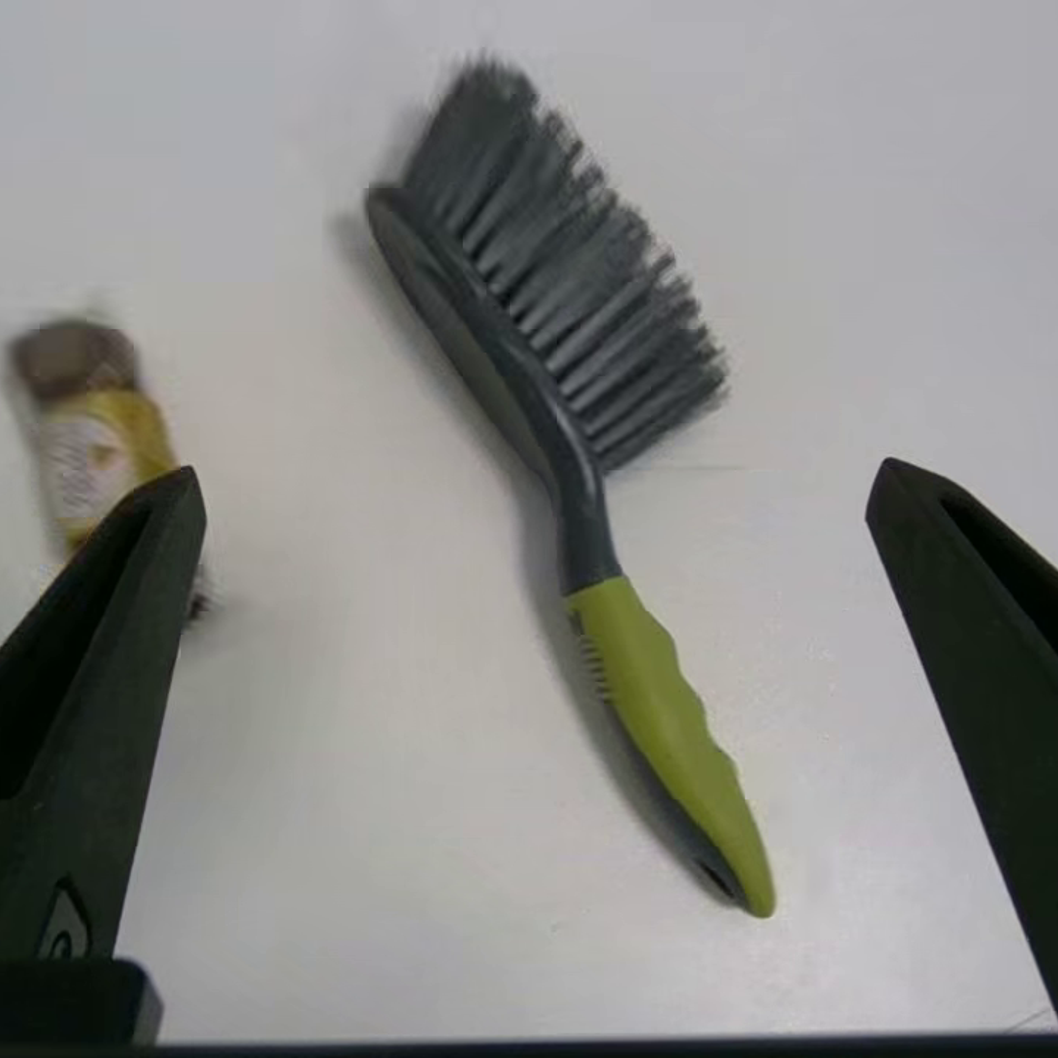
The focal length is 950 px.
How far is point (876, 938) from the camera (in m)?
0.31
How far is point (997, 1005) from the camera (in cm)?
30.7
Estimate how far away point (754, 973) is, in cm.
30.6
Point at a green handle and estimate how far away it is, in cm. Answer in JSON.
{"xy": [629, 648], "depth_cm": 30.5}
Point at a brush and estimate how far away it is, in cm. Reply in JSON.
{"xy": [544, 284], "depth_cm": 33.0}
